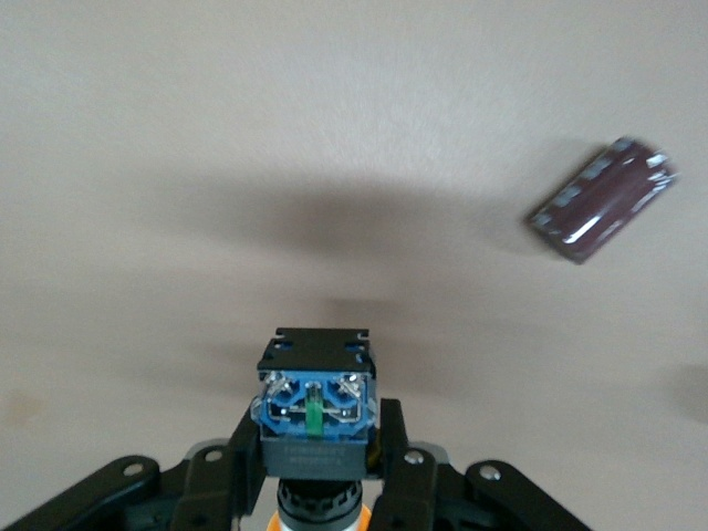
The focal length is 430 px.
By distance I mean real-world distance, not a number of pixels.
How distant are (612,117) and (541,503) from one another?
0.17 metres

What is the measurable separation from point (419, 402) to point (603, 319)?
4.04 inches

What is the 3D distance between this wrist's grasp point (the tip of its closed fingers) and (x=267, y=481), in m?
0.11

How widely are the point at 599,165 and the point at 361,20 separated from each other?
0.12m

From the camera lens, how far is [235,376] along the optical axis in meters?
0.23

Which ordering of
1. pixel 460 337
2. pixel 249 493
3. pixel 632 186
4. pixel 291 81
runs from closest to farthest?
pixel 249 493, pixel 632 186, pixel 291 81, pixel 460 337

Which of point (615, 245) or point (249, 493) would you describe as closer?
point (249, 493)

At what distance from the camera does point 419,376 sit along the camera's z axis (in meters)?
0.23

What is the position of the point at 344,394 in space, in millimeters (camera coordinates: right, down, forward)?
(-4, 38, 129)

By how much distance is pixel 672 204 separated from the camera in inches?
7.87

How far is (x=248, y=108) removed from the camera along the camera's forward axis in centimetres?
19.8

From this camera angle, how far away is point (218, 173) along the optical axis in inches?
8.10

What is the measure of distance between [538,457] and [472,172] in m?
0.16

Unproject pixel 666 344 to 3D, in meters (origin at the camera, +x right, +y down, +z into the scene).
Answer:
(0.158, 0.039, 0.216)

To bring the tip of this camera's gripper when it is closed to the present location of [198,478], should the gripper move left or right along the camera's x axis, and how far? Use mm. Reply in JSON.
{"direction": "left", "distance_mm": 29}

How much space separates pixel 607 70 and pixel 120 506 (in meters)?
0.24

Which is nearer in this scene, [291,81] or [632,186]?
[632,186]

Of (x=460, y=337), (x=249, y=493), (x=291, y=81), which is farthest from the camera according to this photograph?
(x=460, y=337)

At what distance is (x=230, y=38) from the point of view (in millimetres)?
192

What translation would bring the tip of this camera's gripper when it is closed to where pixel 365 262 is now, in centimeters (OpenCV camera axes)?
(1.5, -6.2, 4.9)

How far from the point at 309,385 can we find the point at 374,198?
10.7 centimetres

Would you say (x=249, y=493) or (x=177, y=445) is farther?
(x=177, y=445)

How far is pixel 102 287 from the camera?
0.727 feet

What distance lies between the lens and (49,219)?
0.21 meters

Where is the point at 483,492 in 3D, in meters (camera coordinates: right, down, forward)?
(0.030, 0.054, 0.101)

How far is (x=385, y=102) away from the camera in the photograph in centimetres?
19.5

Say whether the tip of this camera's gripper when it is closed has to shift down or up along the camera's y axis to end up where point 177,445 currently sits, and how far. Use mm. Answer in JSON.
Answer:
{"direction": "down", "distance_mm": 41}
